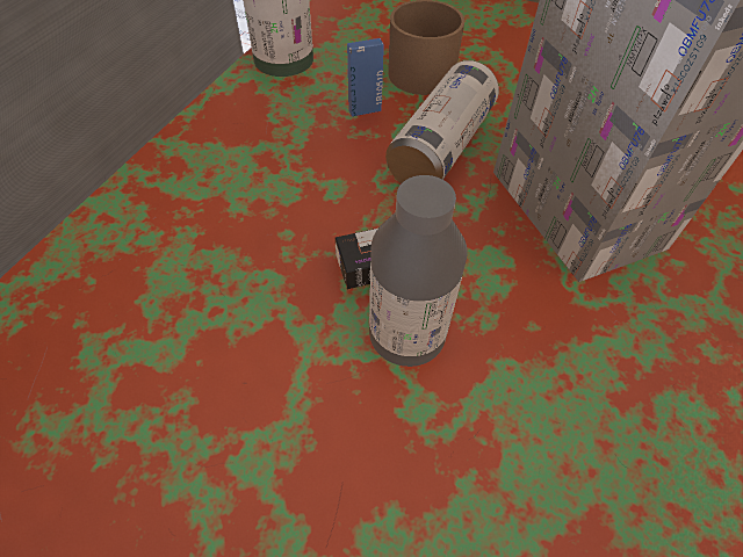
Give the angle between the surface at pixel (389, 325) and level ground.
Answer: around 90 deg
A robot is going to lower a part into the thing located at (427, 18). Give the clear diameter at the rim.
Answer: around 66 mm
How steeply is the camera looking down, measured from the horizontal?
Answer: around 54 deg
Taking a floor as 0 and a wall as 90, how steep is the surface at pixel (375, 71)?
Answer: around 90 deg
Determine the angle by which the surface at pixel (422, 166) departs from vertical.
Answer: around 0 deg
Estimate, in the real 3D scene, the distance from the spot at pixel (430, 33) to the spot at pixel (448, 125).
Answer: around 179 mm
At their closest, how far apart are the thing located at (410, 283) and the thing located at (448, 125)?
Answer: around 104 mm
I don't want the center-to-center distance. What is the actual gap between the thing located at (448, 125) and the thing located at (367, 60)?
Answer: around 47 mm
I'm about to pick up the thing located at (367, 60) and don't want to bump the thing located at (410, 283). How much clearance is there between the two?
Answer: around 217 mm
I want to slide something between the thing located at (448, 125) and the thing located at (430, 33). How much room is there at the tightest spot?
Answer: around 15 mm
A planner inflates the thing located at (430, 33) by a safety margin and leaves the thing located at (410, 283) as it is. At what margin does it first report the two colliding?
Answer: around 250 mm
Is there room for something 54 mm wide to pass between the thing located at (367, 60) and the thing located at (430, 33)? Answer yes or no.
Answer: no
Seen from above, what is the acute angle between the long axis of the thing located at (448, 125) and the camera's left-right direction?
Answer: around 61 deg
